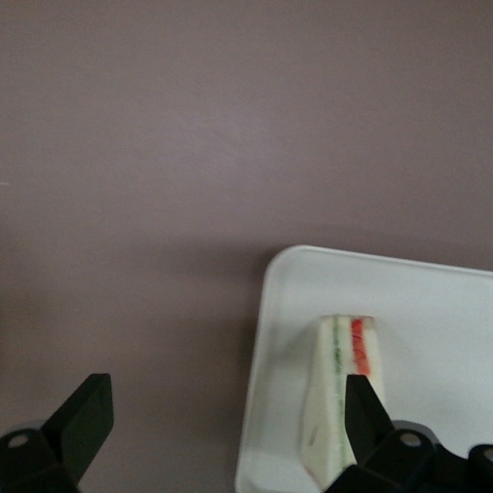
<question>For the tray at [485, 339], what's the left/right correction for the gripper?</question>
<answer>22.2 centimeters to the right</answer>
<question>What advance is still needed to bring the fingertips level with the tray at [485, 339]?</question>
<answer>19.7 centimeters</answer>
